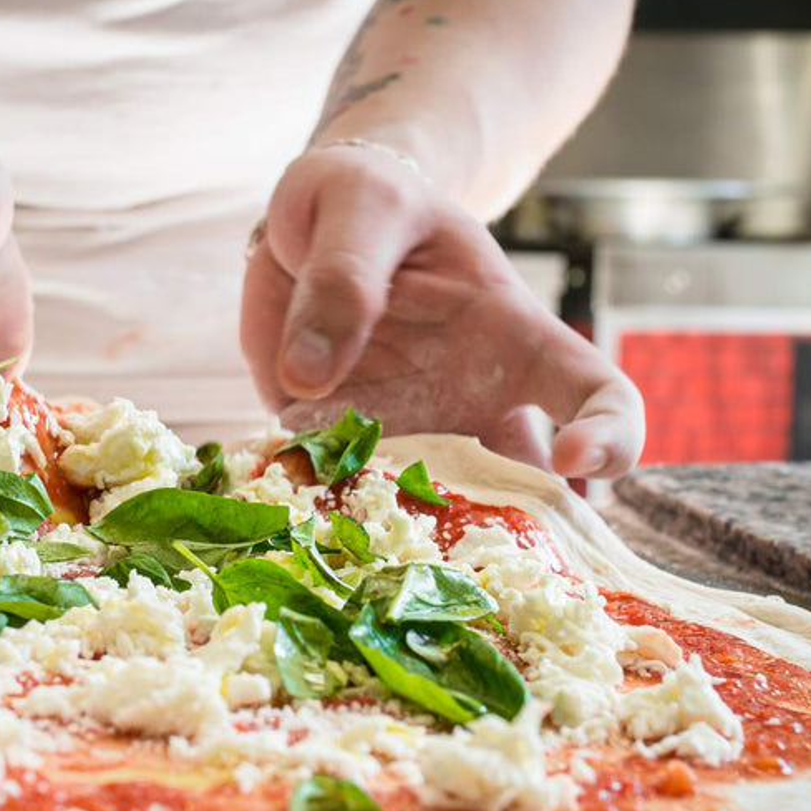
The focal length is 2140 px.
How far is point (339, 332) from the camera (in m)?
0.739
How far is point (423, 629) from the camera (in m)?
0.562
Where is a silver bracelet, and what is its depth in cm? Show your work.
Location: (337, 141)
Opposite edges: (246, 237), (393, 148)
Size in the image = sqrt((393 - 246)^2 + (237 - 148)^2) = 172 px
Real size ≈ 6.7 cm
Depth = focal length * real size / size in the image = 2140 * 6.7 / 172 = 83.4 cm
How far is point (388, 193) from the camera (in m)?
0.753
